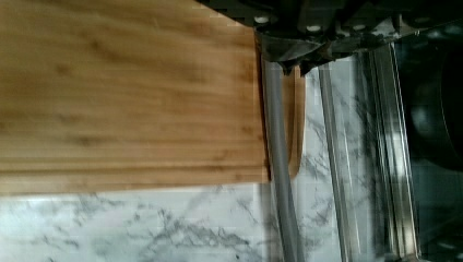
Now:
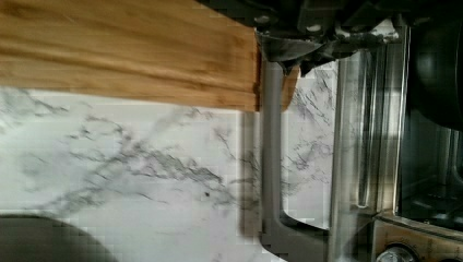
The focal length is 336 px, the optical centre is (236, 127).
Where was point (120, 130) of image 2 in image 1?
[162, 212]
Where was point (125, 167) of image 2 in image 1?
[168, 241]
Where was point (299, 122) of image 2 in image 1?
[313, 184]
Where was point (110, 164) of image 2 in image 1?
[157, 239]
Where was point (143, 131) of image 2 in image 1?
[180, 210]
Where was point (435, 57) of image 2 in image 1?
[426, 110]
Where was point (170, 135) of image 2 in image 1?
[201, 211]
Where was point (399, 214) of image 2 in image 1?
[424, 258]
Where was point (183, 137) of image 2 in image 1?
[212, 210]
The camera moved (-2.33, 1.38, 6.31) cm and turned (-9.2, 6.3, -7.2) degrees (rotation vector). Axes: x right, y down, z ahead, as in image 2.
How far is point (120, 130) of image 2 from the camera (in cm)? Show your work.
Match in image 1: (162, 212)
Lens distortion: small
With the camera's turn undone = (162, 212) rotated by (9.2, -6.3, 7.2) degrees = (118, 146)
Shift in y = 146 - 130 = 16 px
Pixels from centre = 146 - 127 = 19 px
Depth = (focal length * move down - pixels from centre * move ahead) / shift = (336 * 1.38 - 19 * 6.31) / 16 = (463.68 - 119.89) / 16 = 343.79 / 16 = 21.5 cm
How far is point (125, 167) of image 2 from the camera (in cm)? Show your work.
Match in image 1: (168, 241)
Lens distortion: small
With the camera's turn undone = (168, 241) rotated by (9.2, -6.3, 7.2) degrees = (122, 175)
Shift in y = 175 - 167 = 8 px, too small to triangulate
Depth by eye: about 22.1 cm
